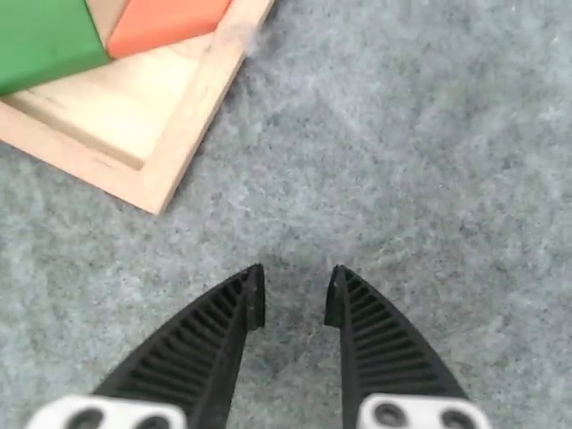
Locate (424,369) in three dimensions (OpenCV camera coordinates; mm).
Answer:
(28, 34, 89)

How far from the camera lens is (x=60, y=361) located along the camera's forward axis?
127 millimetres

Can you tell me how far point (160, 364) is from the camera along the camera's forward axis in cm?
8.7

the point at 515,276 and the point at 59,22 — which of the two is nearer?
the point at 59,22

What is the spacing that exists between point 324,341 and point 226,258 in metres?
0.044

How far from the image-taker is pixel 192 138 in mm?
124

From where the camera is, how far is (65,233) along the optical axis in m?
0.127

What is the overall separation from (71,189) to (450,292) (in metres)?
0.133

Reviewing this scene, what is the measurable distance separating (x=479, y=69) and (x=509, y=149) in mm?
32

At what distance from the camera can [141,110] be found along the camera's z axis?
12.8 cm

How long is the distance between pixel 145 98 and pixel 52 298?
0.069 meters

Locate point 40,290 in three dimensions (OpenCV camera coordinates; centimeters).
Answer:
(-8.0, 2.4, 12.6)

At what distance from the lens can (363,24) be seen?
141mm

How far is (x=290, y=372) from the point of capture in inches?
5.42

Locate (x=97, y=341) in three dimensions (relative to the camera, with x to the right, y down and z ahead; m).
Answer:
(-0.063, 0.040, 0.129)

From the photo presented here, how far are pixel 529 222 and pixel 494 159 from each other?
28 millimetres

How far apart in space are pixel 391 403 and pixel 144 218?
0.093m

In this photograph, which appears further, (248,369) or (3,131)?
(248,369)

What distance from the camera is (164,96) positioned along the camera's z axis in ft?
0.422

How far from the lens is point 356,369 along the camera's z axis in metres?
0.090
